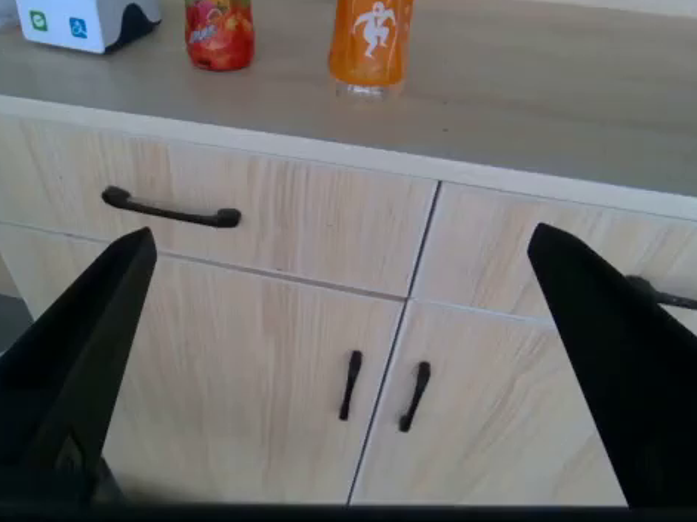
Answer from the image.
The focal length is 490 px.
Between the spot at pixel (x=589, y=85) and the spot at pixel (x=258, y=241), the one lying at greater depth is the spot at pixel (x=589, y=85).
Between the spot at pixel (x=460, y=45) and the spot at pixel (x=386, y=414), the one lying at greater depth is the spot at pixel (x=386, y=414).
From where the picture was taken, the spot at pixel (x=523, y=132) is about 41 centimetres away.
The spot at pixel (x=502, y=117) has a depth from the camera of 43 centimetres.
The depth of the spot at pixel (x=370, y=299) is 47 centimetres.
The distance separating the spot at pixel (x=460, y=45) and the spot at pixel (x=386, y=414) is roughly 45 centimetres.
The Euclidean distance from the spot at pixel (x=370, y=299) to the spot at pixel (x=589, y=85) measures 30 centimetres.
